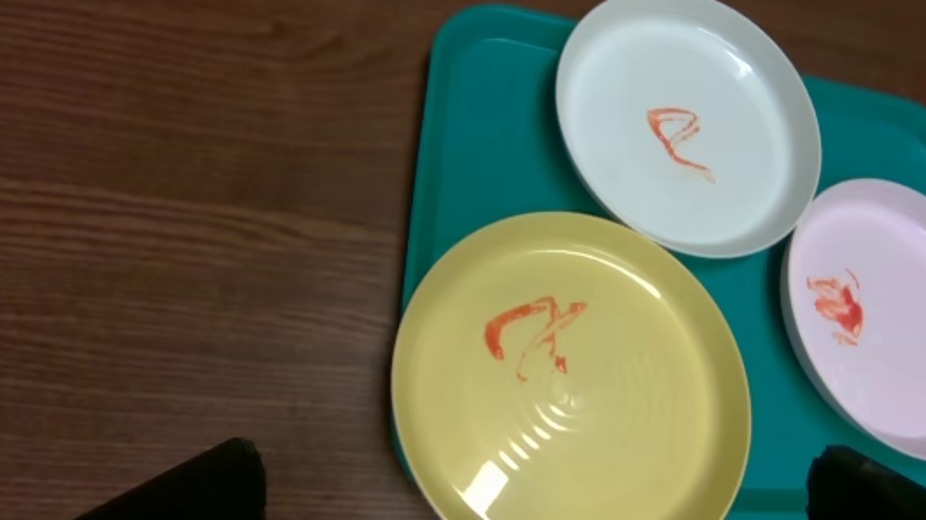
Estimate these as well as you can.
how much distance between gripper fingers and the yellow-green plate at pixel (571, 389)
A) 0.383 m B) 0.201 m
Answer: B
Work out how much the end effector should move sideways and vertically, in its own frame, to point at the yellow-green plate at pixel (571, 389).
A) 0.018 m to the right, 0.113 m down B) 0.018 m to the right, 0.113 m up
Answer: A
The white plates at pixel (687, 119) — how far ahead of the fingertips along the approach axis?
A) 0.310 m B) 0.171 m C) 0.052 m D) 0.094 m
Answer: A
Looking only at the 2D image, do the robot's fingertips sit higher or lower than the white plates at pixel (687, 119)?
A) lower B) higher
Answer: A
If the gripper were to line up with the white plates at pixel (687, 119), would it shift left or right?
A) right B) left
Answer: A
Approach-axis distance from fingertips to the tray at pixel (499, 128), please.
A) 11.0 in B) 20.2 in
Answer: A
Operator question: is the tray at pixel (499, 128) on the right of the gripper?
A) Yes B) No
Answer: B
